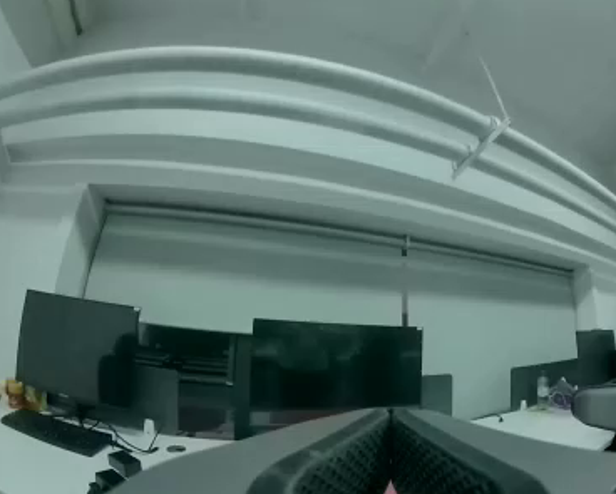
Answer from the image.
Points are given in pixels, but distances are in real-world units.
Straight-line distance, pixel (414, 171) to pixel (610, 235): 8.1 feet.
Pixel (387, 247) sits 4.9 feet from the camera.
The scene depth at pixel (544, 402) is 2.7 feet.
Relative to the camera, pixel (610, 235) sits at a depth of 4.8 feet.
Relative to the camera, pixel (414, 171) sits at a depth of 4.3 feet.
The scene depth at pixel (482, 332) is 4.4 feet.
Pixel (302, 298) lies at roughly 4.4 feet from the camera.
